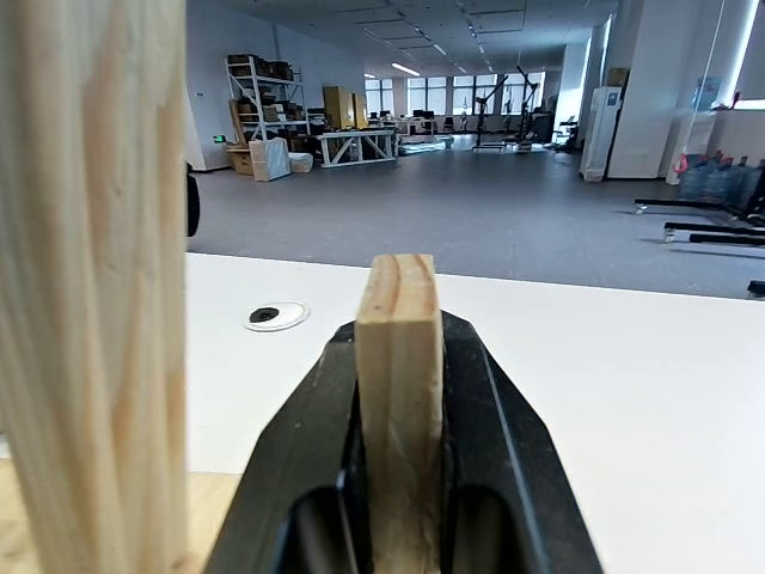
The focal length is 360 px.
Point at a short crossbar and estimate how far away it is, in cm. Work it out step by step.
Pixel: (402, 394)
Edge pixels: (360, 413), (441, 413)
Span in the image = 441 - 360 = 81 px
Physical span ≈ 1.3 cm
Depth = focal length · physical span / span in the image = 360 · 1.3 / 81 = 5.8 cm
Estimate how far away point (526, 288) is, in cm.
33.8
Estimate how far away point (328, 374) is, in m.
0.068
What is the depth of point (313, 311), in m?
0.318
